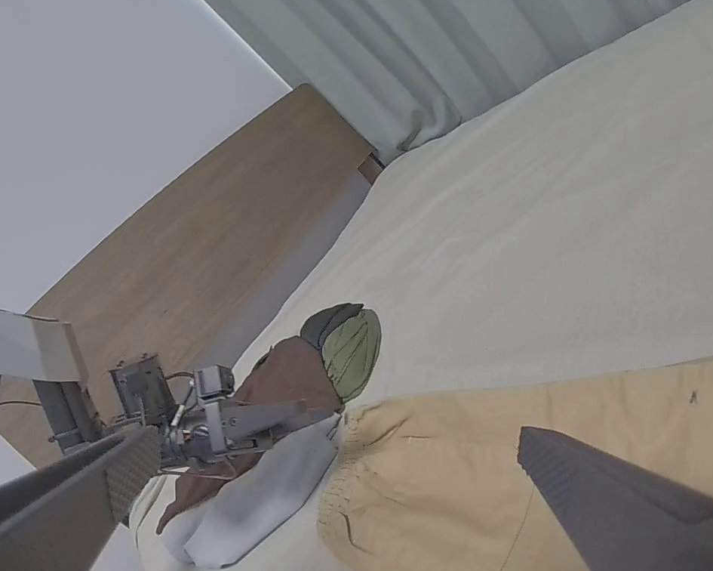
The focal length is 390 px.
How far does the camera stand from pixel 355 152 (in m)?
1.46

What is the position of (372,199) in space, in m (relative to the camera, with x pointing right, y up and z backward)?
(0.054, 0.282, -1.282)

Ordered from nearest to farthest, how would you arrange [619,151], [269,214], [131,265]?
1. [619,151]
2. [131,265]
3. [269,214]

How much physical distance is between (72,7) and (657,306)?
68.37 inches

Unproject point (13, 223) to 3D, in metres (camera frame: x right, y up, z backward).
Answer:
(-0.927, 0.141, -0.828)

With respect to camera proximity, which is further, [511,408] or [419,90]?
[419,90]

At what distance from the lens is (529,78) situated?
1033mm

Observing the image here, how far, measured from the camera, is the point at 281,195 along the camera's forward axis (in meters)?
1.25

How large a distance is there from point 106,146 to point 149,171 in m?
0.16

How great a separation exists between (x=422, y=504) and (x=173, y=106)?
1.32 m

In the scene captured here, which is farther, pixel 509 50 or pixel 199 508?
pixel 509 50

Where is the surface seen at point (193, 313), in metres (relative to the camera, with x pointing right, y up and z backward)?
(-0.441, -0.083, -1.020)

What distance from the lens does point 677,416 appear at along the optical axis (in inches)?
8.77

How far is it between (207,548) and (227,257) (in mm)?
799

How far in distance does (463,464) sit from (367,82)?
4.266 feet

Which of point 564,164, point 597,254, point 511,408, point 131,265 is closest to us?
point 511,408

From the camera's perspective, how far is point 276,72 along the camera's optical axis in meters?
1.38

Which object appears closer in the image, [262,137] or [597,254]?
[597,254]

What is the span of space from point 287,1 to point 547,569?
154.3 centimetres

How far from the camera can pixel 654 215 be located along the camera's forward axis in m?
0.38

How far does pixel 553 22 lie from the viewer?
0.88 meters

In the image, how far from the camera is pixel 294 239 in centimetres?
124.8

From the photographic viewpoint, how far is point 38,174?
882mm
